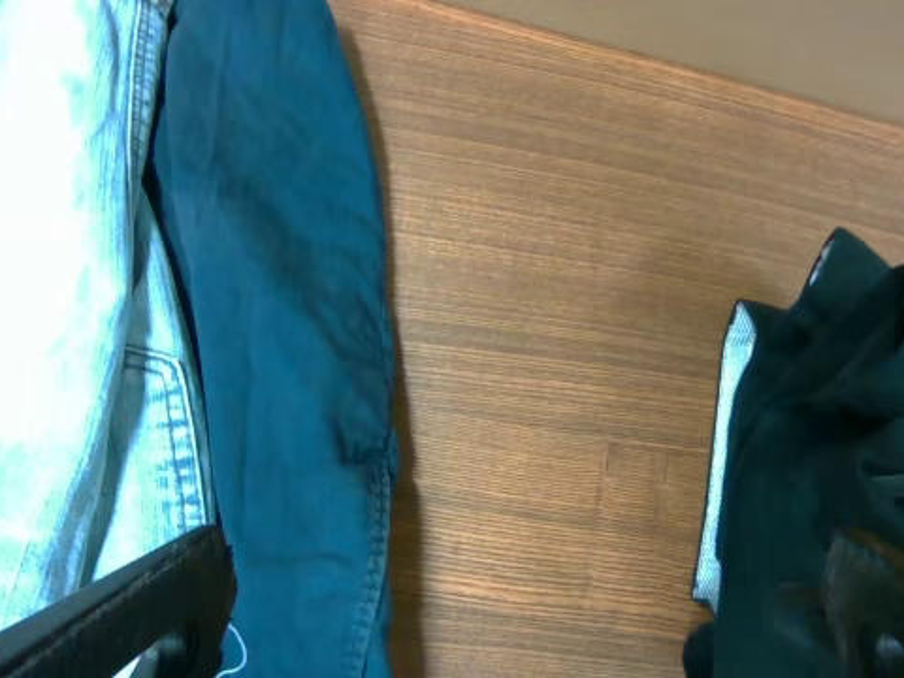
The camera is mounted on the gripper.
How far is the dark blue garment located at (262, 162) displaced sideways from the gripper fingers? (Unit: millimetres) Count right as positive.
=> -148
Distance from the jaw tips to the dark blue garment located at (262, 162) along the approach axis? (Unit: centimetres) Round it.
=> 27
